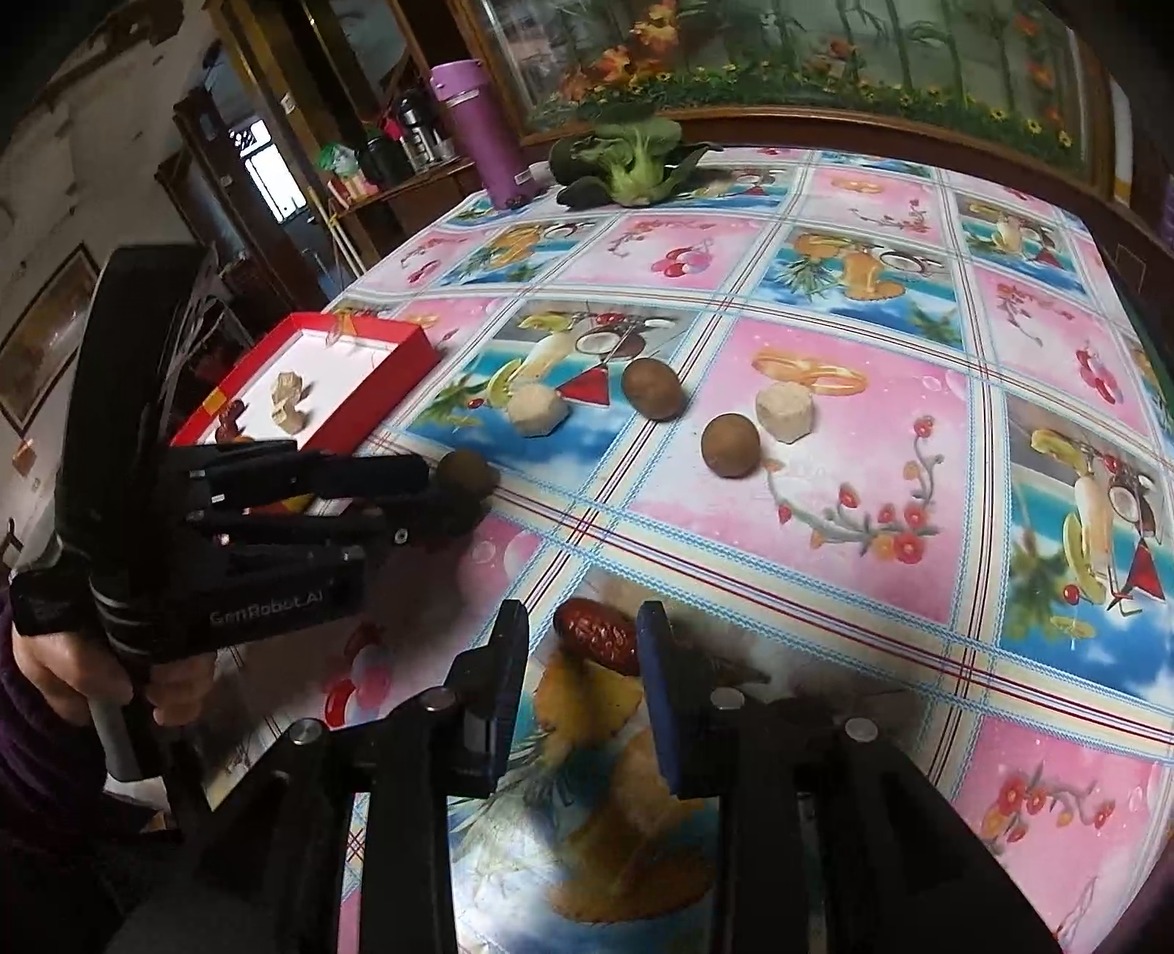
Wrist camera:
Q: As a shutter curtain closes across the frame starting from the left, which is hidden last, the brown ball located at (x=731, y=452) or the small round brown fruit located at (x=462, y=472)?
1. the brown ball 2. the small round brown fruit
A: 1
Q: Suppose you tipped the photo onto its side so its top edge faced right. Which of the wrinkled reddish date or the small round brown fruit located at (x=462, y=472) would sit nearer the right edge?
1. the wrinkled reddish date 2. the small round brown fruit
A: 2
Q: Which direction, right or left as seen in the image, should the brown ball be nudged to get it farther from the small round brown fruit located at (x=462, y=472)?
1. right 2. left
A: 1
